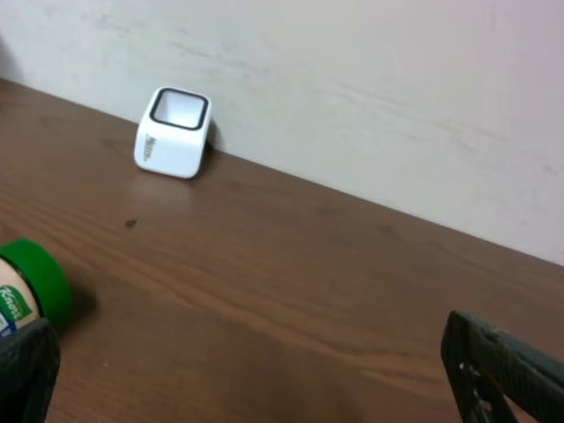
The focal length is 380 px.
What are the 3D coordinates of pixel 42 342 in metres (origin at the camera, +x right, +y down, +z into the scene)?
(-0.056, 0.031, 0.084)

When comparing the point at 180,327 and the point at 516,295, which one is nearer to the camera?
the point at 180,327

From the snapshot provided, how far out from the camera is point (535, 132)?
0.538 metres

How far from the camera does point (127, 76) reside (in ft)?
1.936

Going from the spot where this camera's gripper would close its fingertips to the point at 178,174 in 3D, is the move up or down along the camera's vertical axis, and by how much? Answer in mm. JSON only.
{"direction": "up", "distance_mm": 83}

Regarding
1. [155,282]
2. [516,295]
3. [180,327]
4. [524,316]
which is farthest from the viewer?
[516,295]

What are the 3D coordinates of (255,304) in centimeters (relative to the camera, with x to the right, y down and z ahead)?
(-2.5, 8.5, 34.7)

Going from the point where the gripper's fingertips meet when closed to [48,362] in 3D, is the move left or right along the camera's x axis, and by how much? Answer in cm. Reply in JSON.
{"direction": "left", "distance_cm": 4.7}

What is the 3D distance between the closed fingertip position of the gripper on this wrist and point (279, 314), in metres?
0.259

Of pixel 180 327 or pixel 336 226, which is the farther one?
pixel 336 226

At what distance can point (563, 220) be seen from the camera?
1.922 ft

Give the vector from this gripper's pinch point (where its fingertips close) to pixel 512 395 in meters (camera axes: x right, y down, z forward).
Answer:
(0.053, 0.000, -0.019)

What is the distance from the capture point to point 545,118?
1.732 ft

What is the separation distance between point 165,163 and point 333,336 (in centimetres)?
29.8

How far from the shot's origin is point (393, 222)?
574 mm

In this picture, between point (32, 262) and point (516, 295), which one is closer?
point (32, 262)

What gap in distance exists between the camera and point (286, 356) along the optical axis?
0.309m

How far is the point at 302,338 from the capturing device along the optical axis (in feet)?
1.084

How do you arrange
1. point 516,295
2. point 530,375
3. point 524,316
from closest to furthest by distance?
1. point 530,375
2. point 524,316
3. point 516,295

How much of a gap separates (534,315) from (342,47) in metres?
0.406

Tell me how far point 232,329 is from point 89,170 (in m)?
0.285

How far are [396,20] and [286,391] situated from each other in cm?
45.9

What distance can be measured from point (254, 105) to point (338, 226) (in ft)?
0.732

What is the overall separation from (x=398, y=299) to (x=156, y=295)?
253 millimetres

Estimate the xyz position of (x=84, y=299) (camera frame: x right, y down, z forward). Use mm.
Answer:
(-159, 71, 292)

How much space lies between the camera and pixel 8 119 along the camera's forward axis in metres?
0.508

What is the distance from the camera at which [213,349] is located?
0.291 metres
